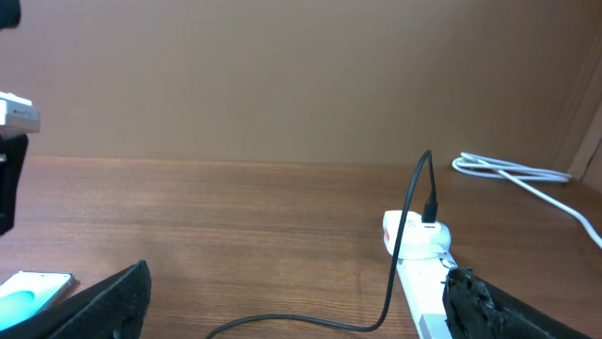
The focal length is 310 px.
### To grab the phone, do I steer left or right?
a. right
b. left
b

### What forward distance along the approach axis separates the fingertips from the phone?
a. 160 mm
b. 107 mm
a

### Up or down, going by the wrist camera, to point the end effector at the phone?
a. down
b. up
a

